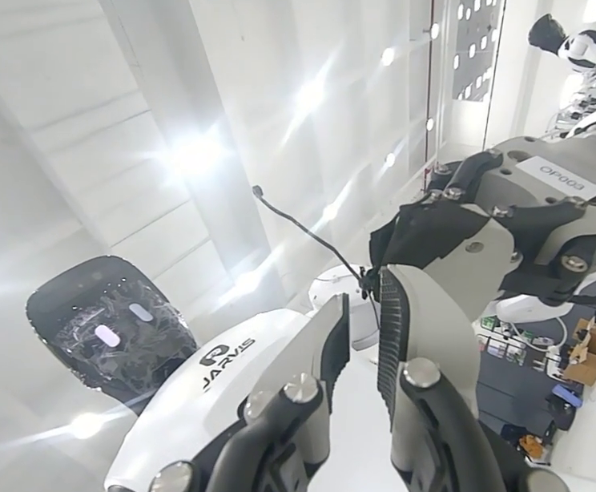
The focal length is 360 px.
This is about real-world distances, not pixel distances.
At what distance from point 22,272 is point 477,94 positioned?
7268 millimetres

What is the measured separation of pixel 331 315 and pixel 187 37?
4.910 metres

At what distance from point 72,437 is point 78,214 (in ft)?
7.907

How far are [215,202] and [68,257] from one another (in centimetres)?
165.3

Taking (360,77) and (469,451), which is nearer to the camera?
(469,451)

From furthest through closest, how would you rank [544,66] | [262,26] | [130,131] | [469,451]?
[544,66], [262,26], [130,131], [469,451]

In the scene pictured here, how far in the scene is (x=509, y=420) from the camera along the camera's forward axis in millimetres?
4003

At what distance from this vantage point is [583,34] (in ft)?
7.143

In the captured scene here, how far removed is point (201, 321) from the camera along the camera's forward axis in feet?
16.779

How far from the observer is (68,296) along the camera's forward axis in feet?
1.810

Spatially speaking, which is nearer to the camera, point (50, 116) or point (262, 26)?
point (50, 116)

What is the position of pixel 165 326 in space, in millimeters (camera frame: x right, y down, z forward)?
(-188, 124, 556)

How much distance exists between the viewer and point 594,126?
17.6 centimetres

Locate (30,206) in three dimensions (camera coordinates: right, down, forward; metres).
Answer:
(-2.350, -0.302, 3.791)

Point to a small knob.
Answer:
(259, 189)

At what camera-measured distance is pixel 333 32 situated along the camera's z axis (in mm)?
5371

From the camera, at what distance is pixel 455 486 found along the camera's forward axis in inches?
2.24

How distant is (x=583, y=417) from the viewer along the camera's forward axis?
311.0 cm
